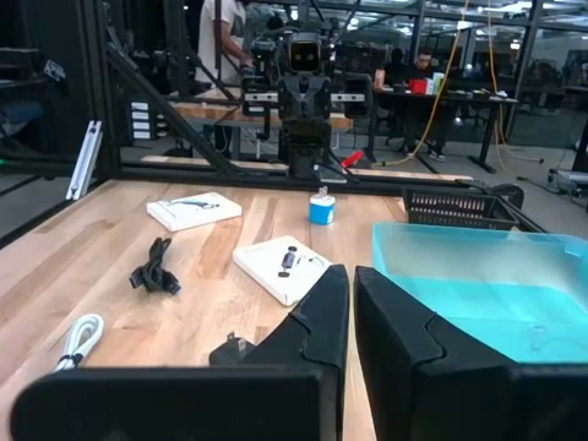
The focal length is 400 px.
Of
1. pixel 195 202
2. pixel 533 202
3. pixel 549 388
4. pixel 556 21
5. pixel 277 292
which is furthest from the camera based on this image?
pixel 556 21

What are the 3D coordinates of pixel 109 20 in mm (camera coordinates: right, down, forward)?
(-308, -337, 689)

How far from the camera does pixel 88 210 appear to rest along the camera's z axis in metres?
0.628

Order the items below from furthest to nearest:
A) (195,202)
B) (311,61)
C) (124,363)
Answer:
1. (195,202)
2. (311,61)
3. (124,363)

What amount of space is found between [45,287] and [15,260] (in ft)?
0.275

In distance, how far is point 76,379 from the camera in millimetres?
37

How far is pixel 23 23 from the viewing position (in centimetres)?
268.0

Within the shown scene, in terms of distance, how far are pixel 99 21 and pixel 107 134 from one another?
183mm

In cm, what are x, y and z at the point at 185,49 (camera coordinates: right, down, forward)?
(-52.6, -83.5, 198.7)

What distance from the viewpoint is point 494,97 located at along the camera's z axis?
3640 millimetres

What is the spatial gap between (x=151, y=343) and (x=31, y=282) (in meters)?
0.179

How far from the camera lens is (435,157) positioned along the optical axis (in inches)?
160.59

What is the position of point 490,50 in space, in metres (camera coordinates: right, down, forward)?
(1.970, -1.700, 3.860)

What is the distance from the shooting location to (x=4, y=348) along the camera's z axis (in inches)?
13.62

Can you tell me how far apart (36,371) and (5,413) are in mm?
40

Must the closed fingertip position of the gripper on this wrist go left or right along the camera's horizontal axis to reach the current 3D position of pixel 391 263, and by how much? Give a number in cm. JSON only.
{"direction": "right", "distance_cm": 10.1}

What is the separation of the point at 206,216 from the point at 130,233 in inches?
4.15

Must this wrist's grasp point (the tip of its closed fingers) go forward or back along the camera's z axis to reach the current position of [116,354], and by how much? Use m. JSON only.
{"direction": "forward", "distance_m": 0.235}

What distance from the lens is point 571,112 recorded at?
4135 millimetres

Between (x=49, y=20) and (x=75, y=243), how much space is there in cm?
268.3

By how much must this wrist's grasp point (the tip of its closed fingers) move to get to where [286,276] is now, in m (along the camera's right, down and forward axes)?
(-0.026, 0.043, 0.337)

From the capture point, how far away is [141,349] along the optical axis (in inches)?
13.78

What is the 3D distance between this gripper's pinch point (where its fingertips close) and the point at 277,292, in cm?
32.1

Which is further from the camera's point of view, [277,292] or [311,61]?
[311,61]

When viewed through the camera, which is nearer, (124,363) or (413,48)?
(124,363)

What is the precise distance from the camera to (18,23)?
2.685 m
